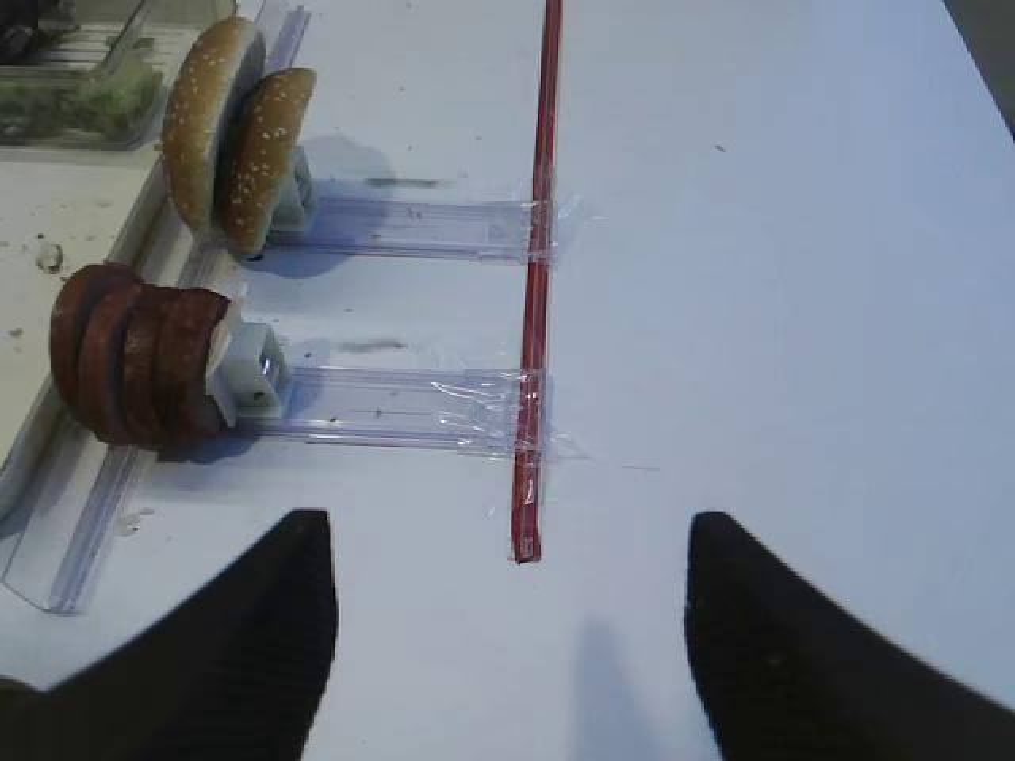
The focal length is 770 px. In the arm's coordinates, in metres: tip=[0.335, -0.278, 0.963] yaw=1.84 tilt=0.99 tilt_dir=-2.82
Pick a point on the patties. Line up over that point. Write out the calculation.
Patties: at (135, 357)
Going straight down, the gripper lands at: (543, 750)
Error right in the picture ≈ -0.141 m
Error up in the picture ≈ 0.119 m
Picture right, in the arm's axes = (cos(yaw), sin(yaw)) = (cos(1.84), sin(1.84)) = (-0.266, 0.964)
Picture up, in the arm's axes = (-sin(yaw), cos(yaw)) = (-0.964, -0.266)
Move = error right × picture right + error up × picture up = -0.141 × (-0.266, 0.964) + 0.119 × (-0.964, -0.266) = (-0.077, -0.168) m
Target = tip + move = (0.335, -0.278) + (-0.077, -0.168) = (0.258, -0.446) m
Distance to move = √((-0.077)² + (-0.168)²) = 0.185 m
Lined up before moving (within 0.02 m)? 0.185 ≥ 0.02, so no
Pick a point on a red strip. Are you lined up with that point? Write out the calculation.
Red strip: at (538, 303)
Going straight down, the gripper lands at: (543, 750)
Error right in the picture ≈ 0.003 m
Error up in the picture ≈ 0.193 m
Picture right, in the arm's axes = (cos(yaw), sin(yaw)) = (cos(1.84), sin(1.84)) = (-0.266, 0.964)
Picture up, in the arm's axes = (-sin(yaw), cos(yaw)) = (-0.964, -0.266)
Move = error right × picture right + error up × picture up = 0.003 × (-0.266, 0.964) + 0.193 × (-0.964, -0.266) = (-0.187, -0.048) m
Target = tip + move = (0.335, -0.278) + (-0.187, -0.048) = (0.148, -0.326) m
Distance to move = √((-0.187)² + (-0.048)²) = 0.193 m
Lined up (within 0.02 m)? 0.193 ≥ 0.02, so no
